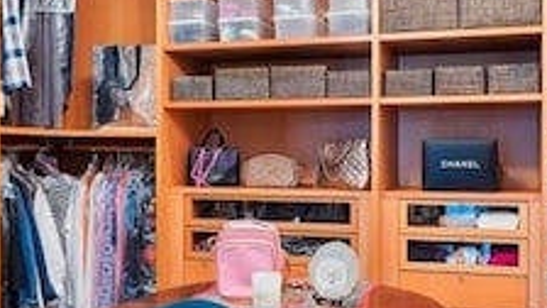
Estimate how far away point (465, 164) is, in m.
2.647
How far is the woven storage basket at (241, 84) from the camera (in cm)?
287.7
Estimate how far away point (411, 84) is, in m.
2.682
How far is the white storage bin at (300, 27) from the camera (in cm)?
282.8
